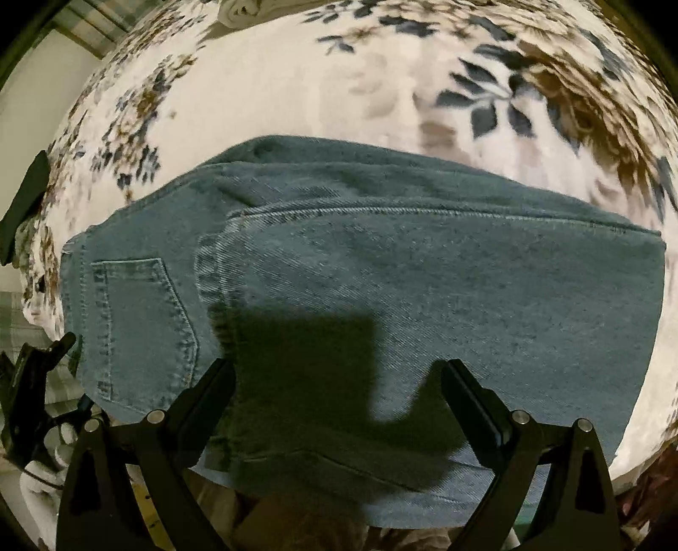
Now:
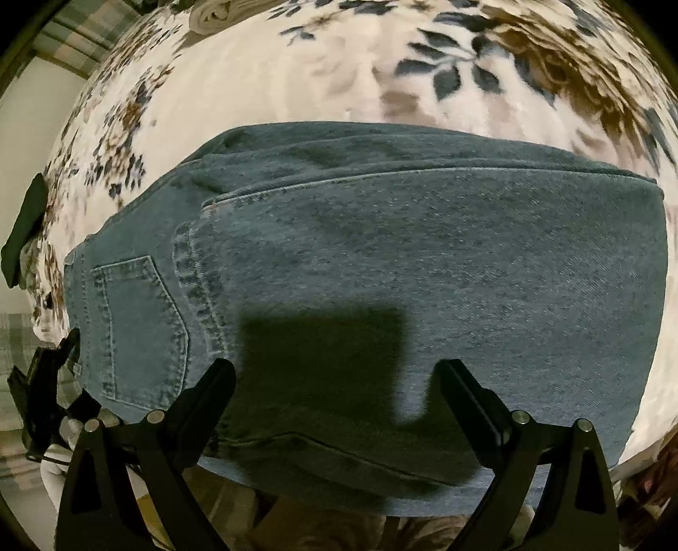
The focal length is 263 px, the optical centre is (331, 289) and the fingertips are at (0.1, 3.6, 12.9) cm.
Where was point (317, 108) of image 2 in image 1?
[354, 128]
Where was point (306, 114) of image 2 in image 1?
[342, 133]
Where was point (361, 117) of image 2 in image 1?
[399, 144]
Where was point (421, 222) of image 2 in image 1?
[454, 263]
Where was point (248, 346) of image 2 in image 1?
[264, 363]
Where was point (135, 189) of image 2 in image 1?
[147, 183]
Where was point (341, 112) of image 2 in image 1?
[378, 136]
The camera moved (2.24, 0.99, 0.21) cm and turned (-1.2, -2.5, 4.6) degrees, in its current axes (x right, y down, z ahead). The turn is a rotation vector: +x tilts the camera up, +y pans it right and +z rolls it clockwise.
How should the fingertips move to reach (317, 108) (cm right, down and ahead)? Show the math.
In image 1: (354, 128)
Lens distortion: too large to triangulate
Estimated depth ≈ 14.6 cm
Right of the camera ≈ -1.0 cm
Down from the camera ≈ -12.2 cm
From the fingertips = (right, down, depth) - fingertips = (-1.0, -12.2, 14.6) - (0.1, 3.6, 12.9) = (-1.1, -15.8, 1.7) cm
Between the fingers? no
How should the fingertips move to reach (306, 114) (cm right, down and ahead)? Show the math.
In image 1: (342, 133)
Lens distortion: too large to triangulate
Estimated depth ≈ 14.9 cm
Right of the camera ≈ -1.7 cm
Down from the camera ≈ -11.9 cm
From the fingertips = (right, down, depth) - fingertips = (-1.7, -11.9, 14.9) - (0.1, 3.6, 12.9) = (-1.8, -15.5, 2.0) cm
Between the fingers? no
